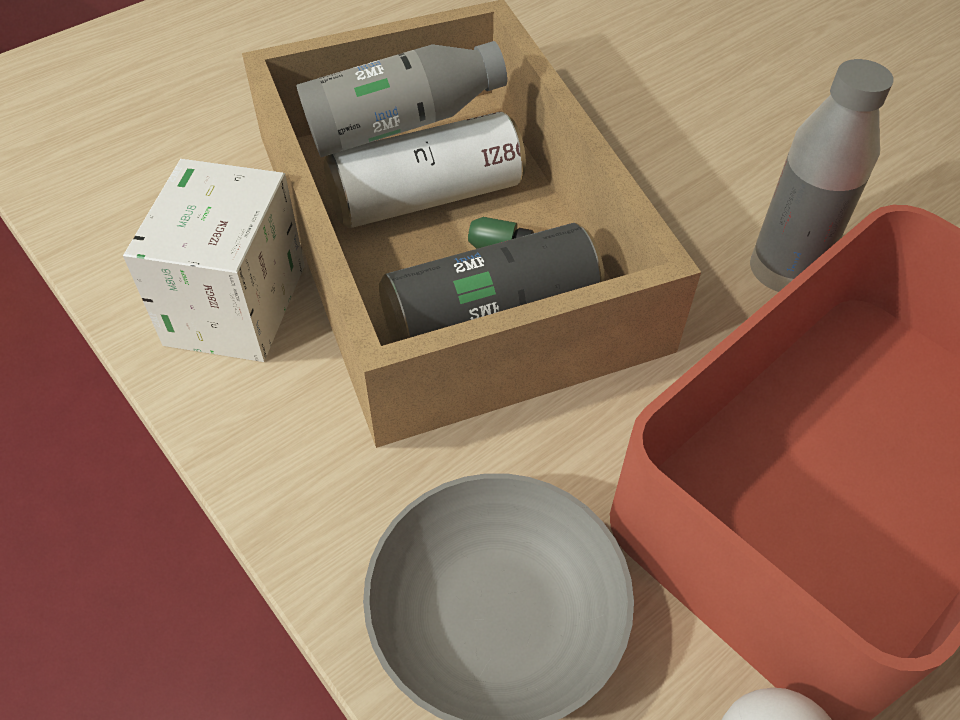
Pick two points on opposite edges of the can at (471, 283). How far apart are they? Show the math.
Actual span ≈ 13.6 cm
Opposite edges: (383, 309), (597, 248)
Apparent span = sqrt((597 - 383)^2 + (309 - 248)^2) = 223 px
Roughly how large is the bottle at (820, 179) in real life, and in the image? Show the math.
Actual span ≈ 15.7 cm
Opposite edges: (771, 288), (875, 62)
Apparent span = sqrt((875 - 771)^2 + (288 - 62)^2) = 249 px
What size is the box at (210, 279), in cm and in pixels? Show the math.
Actual span ≈ 11.7 cm
Opposite edges: (199, 351), (229, 165)
Apparent span = sqrt((229 - 199)^2 + (351 - 165)^2) = 188 px
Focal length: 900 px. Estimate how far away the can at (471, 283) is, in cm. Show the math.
Distance = focal length * actual span / apparent span = 900 * 13.6 / 223 = 54.9 cm
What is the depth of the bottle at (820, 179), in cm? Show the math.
Distance = focal length * actual span / apparent span = 900 * 15.7 / 249 = 56.7 cm
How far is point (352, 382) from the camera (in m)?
0.549
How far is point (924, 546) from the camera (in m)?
0.487
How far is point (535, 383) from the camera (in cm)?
53.6
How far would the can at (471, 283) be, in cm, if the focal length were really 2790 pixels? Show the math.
Distance = focal length * actual span / apparent span = 2790 * 13.6 / 223 = 170.2 cm
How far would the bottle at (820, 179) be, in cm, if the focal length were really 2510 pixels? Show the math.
Distance = focal length * actual span / apparent span = 2510 * 15.7 / 249 = 158.3 cm
